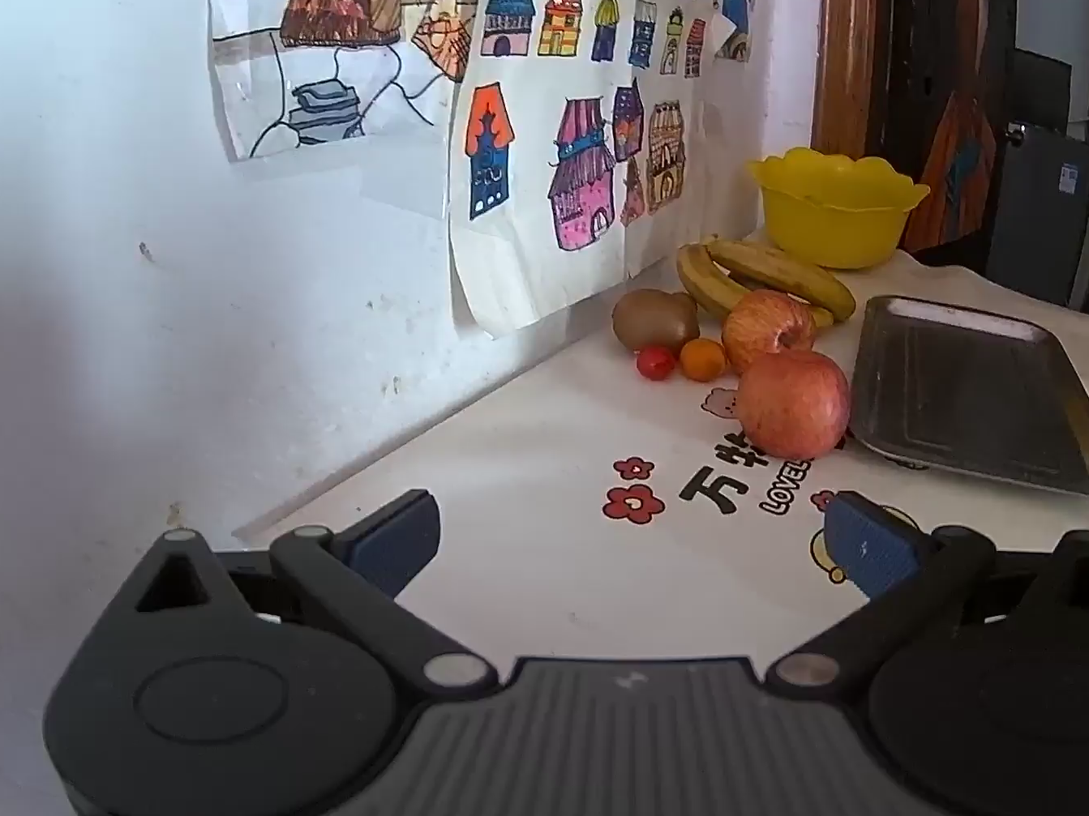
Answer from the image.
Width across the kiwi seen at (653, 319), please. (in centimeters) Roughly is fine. Roughly 4cm.
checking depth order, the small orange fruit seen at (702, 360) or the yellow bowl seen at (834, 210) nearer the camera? The small orange fruit is closest.
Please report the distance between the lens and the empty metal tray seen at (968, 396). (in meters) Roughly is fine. Depth: 0.42m.
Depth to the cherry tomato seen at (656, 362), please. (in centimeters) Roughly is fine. About 42cm.
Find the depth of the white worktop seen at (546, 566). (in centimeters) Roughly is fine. Estimated at 26cm.
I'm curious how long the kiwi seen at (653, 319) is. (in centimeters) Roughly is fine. I'd put the kiwi seen at (653, 319) at 6cm.
